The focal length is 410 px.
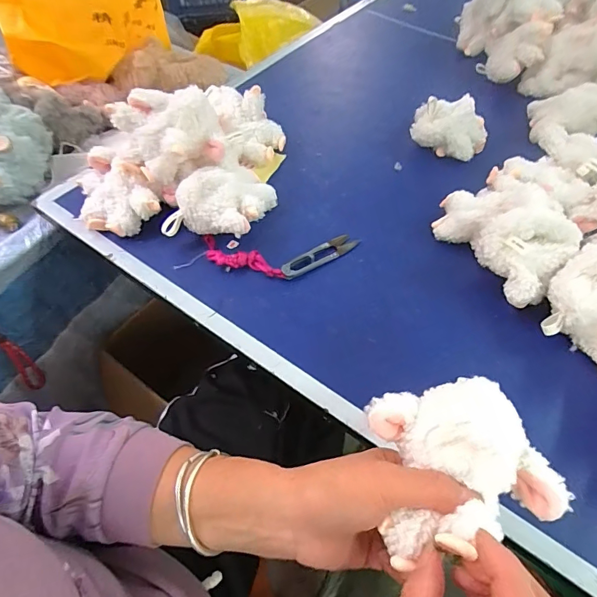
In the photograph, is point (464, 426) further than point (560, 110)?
No

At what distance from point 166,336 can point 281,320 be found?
429mm

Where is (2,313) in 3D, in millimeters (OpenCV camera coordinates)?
(-366, 18, 512)

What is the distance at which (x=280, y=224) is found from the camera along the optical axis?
509 millimetres

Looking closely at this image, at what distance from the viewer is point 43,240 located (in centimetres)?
52.0

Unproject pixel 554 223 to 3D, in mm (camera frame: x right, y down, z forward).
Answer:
(249, -73, 402)

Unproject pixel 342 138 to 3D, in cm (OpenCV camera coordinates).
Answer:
(6.5, -23.5, 60.7)

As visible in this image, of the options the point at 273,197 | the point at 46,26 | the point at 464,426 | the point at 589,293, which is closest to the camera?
the point at 464,426

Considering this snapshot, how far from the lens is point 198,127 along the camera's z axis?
0.469 metres

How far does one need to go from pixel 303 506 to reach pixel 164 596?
0.173m

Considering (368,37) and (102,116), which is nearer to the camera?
(102,116)

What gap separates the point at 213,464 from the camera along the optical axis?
302 mm

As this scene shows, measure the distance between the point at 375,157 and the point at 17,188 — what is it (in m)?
0.470

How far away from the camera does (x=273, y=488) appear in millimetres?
273

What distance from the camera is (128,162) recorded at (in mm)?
465

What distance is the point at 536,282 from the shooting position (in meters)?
0.407

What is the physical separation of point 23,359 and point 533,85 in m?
0.870

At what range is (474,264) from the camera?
47.4cm

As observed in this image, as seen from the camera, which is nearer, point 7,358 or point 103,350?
point 7,358

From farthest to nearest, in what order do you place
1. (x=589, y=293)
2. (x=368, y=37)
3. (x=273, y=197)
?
(x=368, y=37), (x=273, y=197), (x=589, y=293)

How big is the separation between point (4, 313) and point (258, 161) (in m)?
0.375

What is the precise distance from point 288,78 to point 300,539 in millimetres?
692

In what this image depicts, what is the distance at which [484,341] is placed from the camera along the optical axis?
1.391 feet
